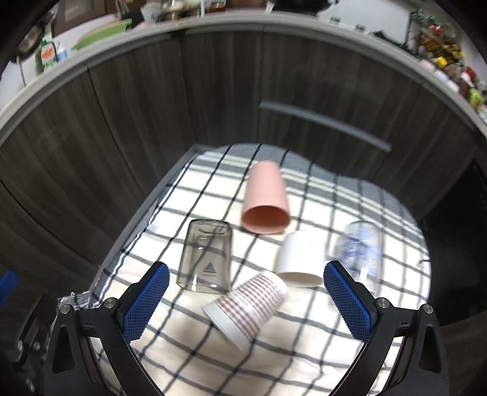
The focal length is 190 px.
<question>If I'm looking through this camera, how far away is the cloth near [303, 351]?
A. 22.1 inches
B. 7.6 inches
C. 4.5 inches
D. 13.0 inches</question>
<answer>B</answer>
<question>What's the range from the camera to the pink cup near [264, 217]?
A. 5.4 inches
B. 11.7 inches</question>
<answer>B</answer>
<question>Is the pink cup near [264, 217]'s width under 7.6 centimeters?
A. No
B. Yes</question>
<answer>B</answer>
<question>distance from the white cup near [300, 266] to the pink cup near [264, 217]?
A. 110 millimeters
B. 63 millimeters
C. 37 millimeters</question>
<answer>A</answer>
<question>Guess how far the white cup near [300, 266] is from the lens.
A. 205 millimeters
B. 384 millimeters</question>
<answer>A</answer>
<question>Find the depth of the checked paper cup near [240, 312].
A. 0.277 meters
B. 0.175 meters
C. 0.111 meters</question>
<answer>B</answer>
